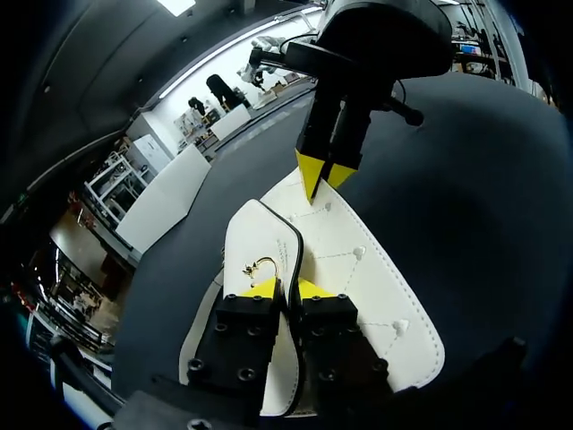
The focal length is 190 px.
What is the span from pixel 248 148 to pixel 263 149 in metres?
0.145

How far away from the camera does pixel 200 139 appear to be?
484.2 centimetres

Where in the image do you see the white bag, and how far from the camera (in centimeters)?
(363, 278), 9.3 centimeters

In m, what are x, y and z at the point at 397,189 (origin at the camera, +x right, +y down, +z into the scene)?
(0.123, -0.027, 0.182)

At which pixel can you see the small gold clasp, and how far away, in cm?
(250, 269), 15.5 cm

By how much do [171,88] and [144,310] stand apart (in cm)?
651.8

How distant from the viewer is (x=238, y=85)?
446.9 centimetres

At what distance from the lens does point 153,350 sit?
19.2 centimetres

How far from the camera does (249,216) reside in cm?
19.7

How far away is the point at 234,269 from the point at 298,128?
1.523 feet

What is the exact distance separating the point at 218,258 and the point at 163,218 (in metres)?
0.356

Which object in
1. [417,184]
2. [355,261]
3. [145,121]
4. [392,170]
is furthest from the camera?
[145,121]

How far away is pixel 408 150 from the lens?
210 millimetres

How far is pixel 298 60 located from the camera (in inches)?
3.96

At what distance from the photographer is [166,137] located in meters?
4.760

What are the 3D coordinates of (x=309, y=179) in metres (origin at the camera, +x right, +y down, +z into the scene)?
(0.019, -0.028, 0.150)

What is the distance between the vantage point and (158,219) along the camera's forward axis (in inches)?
19.46

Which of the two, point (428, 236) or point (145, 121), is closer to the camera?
point (428, 236)

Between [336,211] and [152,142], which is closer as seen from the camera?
[336,211]
